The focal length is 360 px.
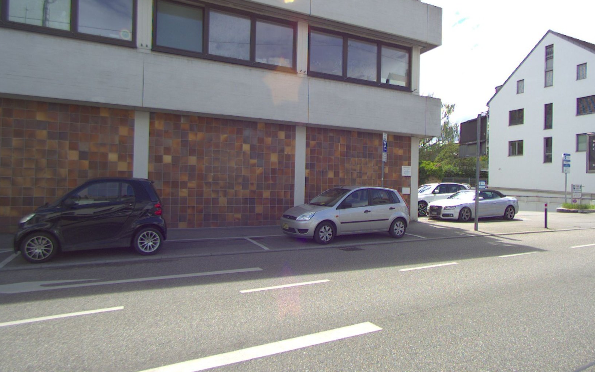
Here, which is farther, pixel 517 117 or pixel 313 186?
pixel 517 117

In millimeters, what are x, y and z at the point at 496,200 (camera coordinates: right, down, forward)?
(9036, 625, 16348)

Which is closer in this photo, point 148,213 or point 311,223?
point 148,213

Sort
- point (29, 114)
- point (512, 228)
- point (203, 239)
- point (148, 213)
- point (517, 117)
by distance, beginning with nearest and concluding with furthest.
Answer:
point (148, 213), point (203, 239), point (29, 114), point (512, 228), point (517, 117)

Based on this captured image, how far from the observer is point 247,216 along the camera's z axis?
483 inches

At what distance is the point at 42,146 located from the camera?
9.86 metres

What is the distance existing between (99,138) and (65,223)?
4360 millimetres

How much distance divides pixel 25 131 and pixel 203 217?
527 cm

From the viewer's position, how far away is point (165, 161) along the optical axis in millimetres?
11165

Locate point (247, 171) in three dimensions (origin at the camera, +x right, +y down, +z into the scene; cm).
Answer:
(-171, -47, 1220)

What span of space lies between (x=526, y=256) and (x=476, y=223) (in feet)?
20.5

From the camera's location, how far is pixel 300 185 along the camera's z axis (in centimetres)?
1303

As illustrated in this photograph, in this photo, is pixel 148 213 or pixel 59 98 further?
pixel 59 98

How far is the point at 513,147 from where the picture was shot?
38.7 m

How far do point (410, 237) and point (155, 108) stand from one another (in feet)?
27.5

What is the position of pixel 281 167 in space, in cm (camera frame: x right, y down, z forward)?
(-58, -63, 1272)

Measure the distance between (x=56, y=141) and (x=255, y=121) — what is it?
576 centimetres

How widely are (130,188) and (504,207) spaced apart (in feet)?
52.5

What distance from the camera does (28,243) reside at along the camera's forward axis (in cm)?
665

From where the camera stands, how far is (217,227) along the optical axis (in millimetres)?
10979

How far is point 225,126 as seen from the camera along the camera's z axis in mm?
11862

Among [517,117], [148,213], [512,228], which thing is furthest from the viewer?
[517,117]

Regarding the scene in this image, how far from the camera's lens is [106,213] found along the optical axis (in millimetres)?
7139
